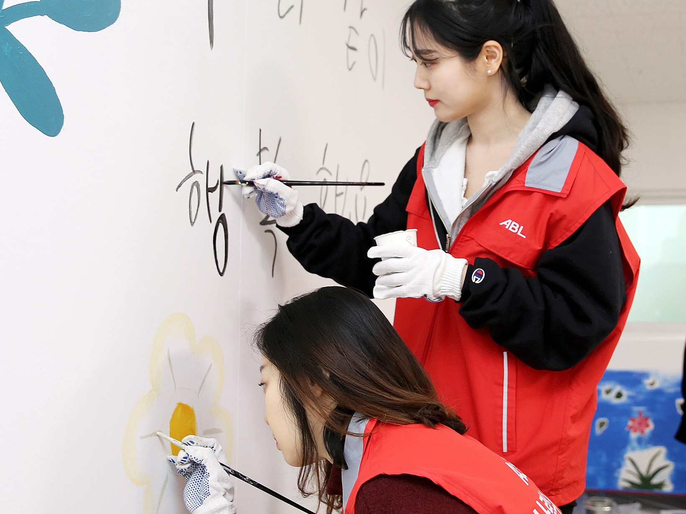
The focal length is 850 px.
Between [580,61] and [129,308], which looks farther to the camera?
[580,61]

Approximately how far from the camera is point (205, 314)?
4.57 ft

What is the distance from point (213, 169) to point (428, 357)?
0.47 m

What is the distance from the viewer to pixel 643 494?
571 cm

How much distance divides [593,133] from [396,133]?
1032mm

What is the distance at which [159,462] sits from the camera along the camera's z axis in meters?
1.26

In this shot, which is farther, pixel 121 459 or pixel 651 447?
pixel 651 447

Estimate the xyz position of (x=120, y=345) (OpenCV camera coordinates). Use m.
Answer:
(-0.29, 0.12, 1.17)

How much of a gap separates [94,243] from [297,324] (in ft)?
0.90

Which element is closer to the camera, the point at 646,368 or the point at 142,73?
the point at 142,73

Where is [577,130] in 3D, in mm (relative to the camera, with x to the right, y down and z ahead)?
(396, -213, 1404)

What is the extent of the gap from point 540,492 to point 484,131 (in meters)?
0.65

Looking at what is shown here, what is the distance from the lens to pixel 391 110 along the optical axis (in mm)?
2352

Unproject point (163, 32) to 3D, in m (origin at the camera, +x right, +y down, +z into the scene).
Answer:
(-0.26, -0.33, 1.25)

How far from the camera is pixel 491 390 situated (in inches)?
53.5

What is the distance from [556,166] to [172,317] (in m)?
0.64

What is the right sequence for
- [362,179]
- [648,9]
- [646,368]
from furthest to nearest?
[646,368] > [648,9] > [362,179]

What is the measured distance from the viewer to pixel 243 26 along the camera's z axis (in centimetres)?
147

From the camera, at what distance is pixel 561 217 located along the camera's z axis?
4.37 feet

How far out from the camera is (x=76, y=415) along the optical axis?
1.08 m

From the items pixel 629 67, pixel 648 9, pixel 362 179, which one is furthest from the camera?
pixel 629 67

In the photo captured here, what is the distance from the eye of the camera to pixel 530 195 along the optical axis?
4.44 feet

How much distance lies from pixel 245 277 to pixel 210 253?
0.46ft
